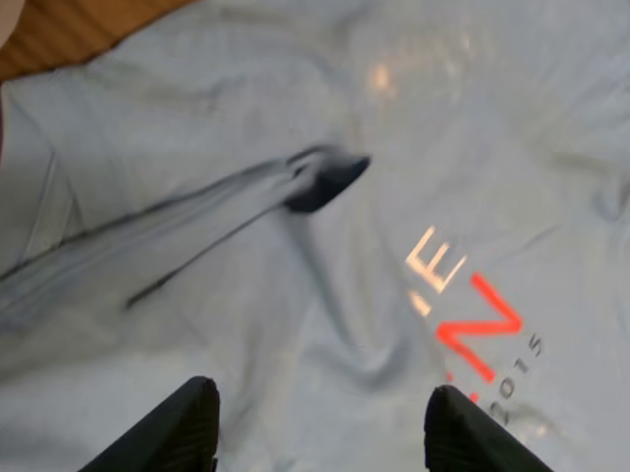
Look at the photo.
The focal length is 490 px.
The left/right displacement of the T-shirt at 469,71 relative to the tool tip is 7.3 centimeters right.
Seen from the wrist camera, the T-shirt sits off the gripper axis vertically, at 3.6 centimeters up.
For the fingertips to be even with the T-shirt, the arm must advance 18.9 centimeters.
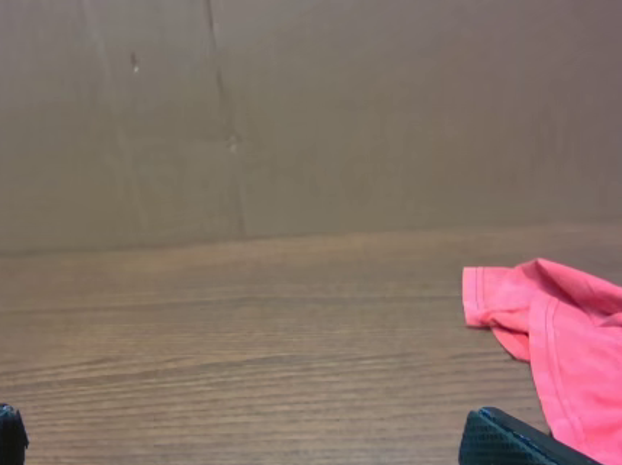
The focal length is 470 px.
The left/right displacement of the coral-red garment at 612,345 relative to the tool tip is 26.7 centimeters right.
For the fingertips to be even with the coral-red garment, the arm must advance 21.2 centimeters.
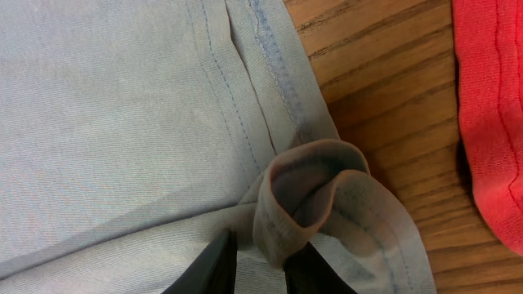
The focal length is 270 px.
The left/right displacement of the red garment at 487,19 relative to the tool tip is 7.6 centimeters right.
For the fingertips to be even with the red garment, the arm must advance 2.6 centimeters.
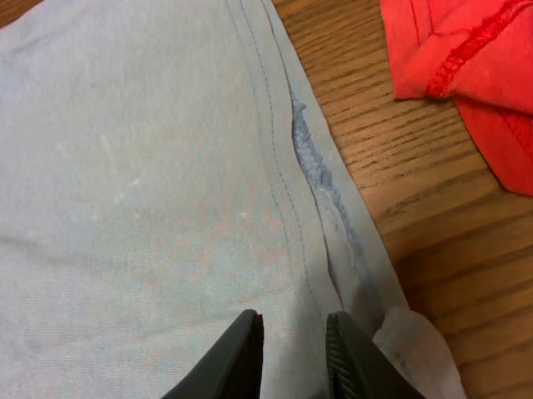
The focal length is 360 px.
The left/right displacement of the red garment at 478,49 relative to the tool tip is 6.5 centimeters right.
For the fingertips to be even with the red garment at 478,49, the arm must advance 6.5 centimeters.
